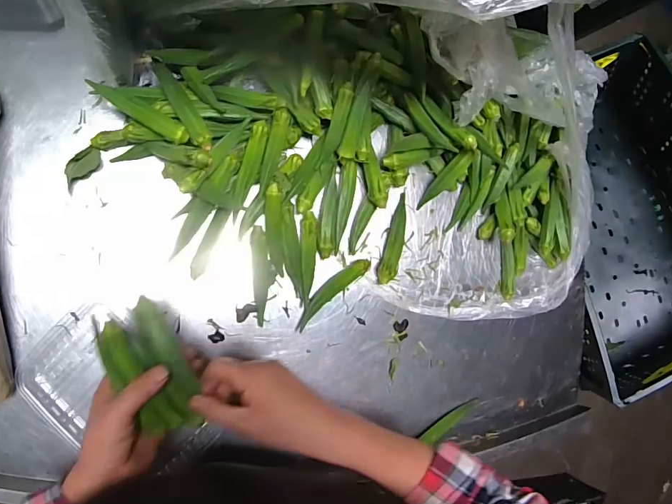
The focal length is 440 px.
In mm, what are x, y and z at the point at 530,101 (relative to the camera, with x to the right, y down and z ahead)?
(218, -158, 431)

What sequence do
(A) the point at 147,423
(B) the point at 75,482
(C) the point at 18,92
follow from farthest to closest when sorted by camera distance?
(C) the point at 18,92 > (A) the point at 147,423 > (B) the point at 75,482

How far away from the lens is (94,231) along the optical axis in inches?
15.76

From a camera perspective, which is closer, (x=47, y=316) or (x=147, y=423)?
(x=147, y=423)

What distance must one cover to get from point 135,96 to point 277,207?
178 millimetres

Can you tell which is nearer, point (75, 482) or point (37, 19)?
point (75, 482)

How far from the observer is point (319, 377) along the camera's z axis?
1.545 ft

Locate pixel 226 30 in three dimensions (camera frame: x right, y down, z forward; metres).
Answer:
(-0.105, -0.222, 0.391)

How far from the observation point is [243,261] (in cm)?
43.9

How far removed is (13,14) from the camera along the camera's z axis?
1.118 ft

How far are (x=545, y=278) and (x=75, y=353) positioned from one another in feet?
1.915

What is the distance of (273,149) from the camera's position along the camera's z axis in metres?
0.425

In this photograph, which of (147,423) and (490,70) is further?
(490,70)

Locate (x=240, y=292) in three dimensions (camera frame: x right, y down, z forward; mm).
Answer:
(-97, 42, 446)

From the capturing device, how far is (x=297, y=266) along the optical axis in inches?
17.86

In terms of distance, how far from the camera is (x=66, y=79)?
38.1 centimetres

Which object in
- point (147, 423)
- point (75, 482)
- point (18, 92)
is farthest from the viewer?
point (18, 92)

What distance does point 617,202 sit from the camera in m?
0.838

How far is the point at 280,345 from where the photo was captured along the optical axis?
0.460m

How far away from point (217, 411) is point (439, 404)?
0.300m

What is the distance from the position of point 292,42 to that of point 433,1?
0.681ft

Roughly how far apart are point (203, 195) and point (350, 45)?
226 millimetres

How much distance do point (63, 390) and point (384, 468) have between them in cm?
32.6
